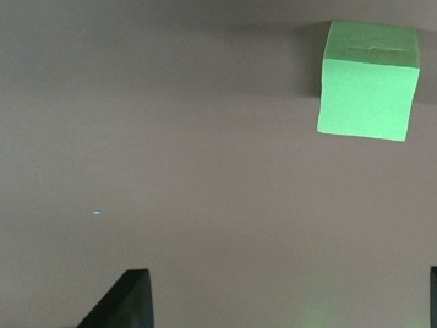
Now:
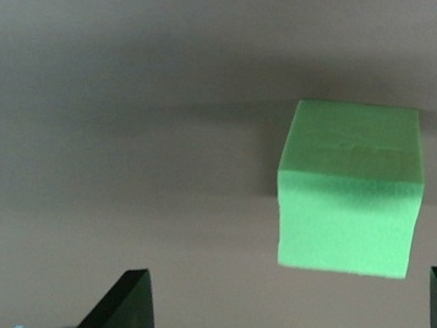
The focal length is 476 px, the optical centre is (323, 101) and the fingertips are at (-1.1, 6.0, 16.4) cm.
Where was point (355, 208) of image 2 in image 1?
[373, 87]
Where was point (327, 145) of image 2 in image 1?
[354, 46]
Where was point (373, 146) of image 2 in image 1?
[386, 48]
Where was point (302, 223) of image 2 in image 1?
[337, 99]
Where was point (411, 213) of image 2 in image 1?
[410, 90]
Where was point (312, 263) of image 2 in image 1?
[341, 130]
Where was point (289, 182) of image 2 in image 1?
[330, 67]
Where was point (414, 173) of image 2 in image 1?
[413, 63]
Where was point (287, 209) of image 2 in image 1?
[326, 88]
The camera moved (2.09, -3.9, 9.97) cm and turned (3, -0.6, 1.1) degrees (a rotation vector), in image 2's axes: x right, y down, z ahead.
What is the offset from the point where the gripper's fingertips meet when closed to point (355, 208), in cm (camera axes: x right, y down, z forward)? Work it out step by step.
In image 1: (373, 87)
Lens distortion: small
With the camera's turn undone = (373, 87) rotated by (-3, 0.6, -1.1) degrees = (378, 111)
Shift in y = 111 - 208 = -97 px
Pixels from centre = 111 - 101 = 10 px
Depth = (focal length × move down - pixels from centre × move ahead) / shift = (476 × (-3.9) - 10 × 9.97) / (-97) = (-1856.4 - 99.7) / (-97) = -1956.1 / (-97) = 20.2 cm
Right of the camera = (x - centre x) × depth / focal length = (355 - 323) × 20.2 / 476 = 1.4 cm
Down from the camera = (y - centre y) × depth / focal length = (208 - 101) × 20.2 / 476 = 4.5 cm
Offset = (right, down, depth) - fingertips = (1.4, 4.5, 20.2) - (-1.1, 6.0, 16.4) = (2.5, -1.5, 3.8) cm
Between the fingers? no
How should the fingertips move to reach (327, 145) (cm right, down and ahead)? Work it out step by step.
In image 1: (354, 46)
Lens distortion: small
With the camera's turn undone = (354, 46) rotated by (-3, 0.6, -1.1) degrees = (358, 70)
Shift in y = 70 - 145 = -75 px
Pixels from centre = 70 - 101 = -31 px
Depth = (focal length × move down - pixels from centre × move ahead) / shift = (476 × (-3.9) - (-31) × 9.97) / (-75) = (-1856.4 - (-309.07)) / (-75) = -1547.33 / (-75) = 20.6 cm
Right of the camera = (x - centre x) × depth / focal length = (327 - 323) × 20.6 / 476 = 0.2 cm
Down from the camera = (y - centre y) × depth / focal length = (145 - 101) × 20.6 / 476 = 1.9 cm
Offset = (right, down, depth) - fingertips = (0.2, 1.9, 20.6) - (-1.1, 6.0, 16.4) = (1.3, -4.1, 4.2) cm
Between the fingers? no
